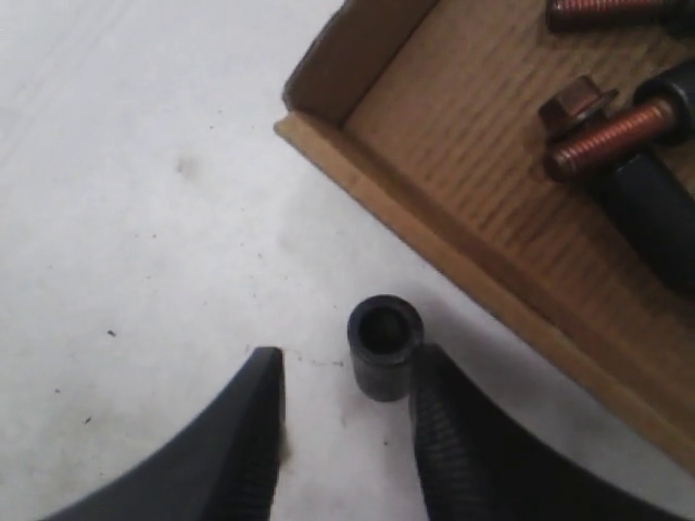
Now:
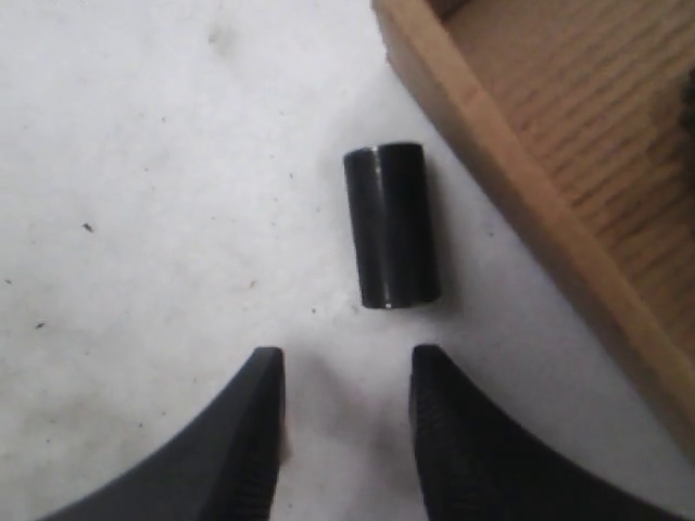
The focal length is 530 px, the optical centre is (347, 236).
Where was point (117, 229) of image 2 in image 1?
[135, 329]
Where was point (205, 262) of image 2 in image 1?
[208, 339]
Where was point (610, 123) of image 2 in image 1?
[493, 160]
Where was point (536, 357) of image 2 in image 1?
[485, 356]
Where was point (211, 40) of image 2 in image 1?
[179, 170]
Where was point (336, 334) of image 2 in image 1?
[322, 374]
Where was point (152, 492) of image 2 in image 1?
on the gripper
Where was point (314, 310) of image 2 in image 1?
[300, 358]
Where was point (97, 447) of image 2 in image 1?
hidden
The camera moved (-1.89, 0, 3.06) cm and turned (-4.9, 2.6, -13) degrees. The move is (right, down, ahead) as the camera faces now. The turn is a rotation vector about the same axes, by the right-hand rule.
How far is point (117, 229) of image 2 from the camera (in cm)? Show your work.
Same point in image 1: (135, 329)
Lens distortion: small
With the camera's turn undone = (135, 329) rotated by (4.9, -2.6, 13) degrees = (98, 231)
Parallax in x = 98 − 117 = -19 px
Pixels from centre = 98 − 347 = -249 px
Depth = (focal length × move right − pixels from centre × move ahead) ÷ parallax = (530 × (-1.89) − (-249) × 3.06) ÷ (-19) = (-1001.7 − (-761.94)) ÷ (-19) = -239.76 ÷ (-19) = 12.6 cm
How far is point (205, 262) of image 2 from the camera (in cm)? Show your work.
Same point in image 1: (208, 339)
Lens distortion: small
With the camera's turn undone = (208, 339) rotated by (4.9, -2.6, 13) degrees = (169, 258)
Parallax in x = 169 − 205 = -36 px
Pixels from centre = 169 − 347 = -178 px
Depth = (focal length × move right − pixels from centre × move ahead) ÷ parallax = (530 × (-1.89) − (-178) × 3.06) ÷ (-36) = (-1001.7 − (-544.68)) ÷ (-36) = -457.02 ÷ (-36) = 12.7 cm
